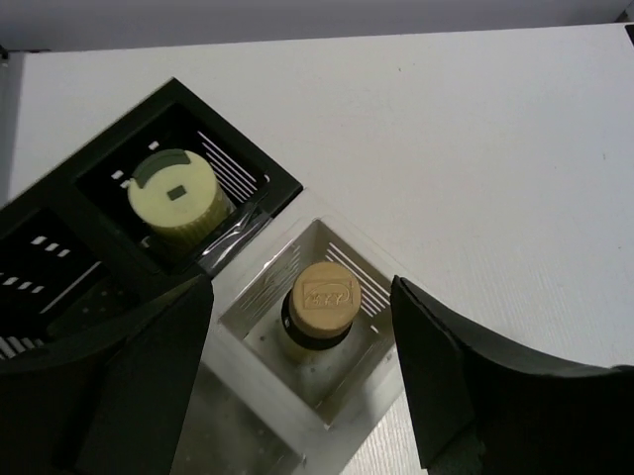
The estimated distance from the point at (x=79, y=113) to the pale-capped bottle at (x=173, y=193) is 24cm.
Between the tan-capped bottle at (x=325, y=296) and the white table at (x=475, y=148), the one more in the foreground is the tan-capped bottle.
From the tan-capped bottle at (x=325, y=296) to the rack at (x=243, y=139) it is 12cm.
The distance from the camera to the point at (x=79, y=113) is 37cm.
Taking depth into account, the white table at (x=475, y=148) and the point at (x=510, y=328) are 18cm apart.
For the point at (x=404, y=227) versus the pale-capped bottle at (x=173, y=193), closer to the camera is the pale-capped bottle at (x=173, y=193).
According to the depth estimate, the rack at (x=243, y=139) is 22cm from the camera.
